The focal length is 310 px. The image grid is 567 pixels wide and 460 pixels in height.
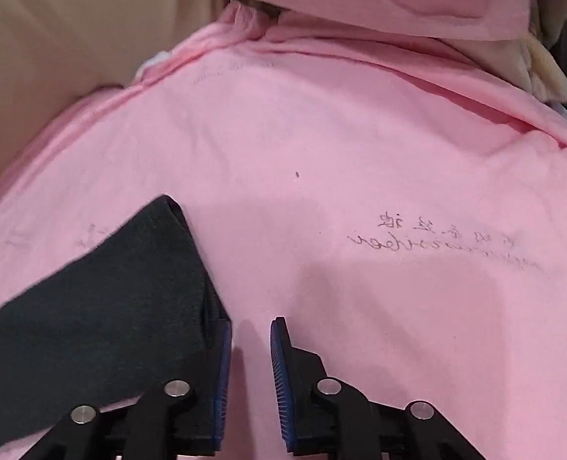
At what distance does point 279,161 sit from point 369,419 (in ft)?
0.577

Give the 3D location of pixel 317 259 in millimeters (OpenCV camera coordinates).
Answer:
(17, 15, 151)

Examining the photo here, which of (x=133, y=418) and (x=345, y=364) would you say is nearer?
(x=133, y=418)

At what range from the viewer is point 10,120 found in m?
0.311

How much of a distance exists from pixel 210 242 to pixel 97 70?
38.8cm

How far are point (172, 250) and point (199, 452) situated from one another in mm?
124

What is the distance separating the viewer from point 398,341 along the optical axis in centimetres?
11.6

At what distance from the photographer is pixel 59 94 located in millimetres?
345

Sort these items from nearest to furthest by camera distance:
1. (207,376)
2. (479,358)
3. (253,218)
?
1. (207,376)
2. (479,358)
3. (253,218)

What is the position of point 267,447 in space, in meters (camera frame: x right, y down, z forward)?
(-0.004, 0.087, 0.101)

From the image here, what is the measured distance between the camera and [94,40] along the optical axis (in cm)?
31.8

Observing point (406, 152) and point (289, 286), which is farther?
point (406, 152)

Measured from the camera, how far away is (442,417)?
2.46 inches

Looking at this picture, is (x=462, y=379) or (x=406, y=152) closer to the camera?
(x=462, y=379)

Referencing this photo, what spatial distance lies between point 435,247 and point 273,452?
0.119m

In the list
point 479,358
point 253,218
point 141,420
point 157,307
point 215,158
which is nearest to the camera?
point 141,420

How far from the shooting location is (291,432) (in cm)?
6.3

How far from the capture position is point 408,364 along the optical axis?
10.9cm

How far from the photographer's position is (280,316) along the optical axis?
0.453 feet

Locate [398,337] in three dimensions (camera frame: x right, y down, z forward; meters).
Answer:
(0.049, 0.044, 0.117)

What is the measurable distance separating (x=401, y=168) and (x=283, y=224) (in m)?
0.083

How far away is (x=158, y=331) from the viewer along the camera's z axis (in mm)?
136

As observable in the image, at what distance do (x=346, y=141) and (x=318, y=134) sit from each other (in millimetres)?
24
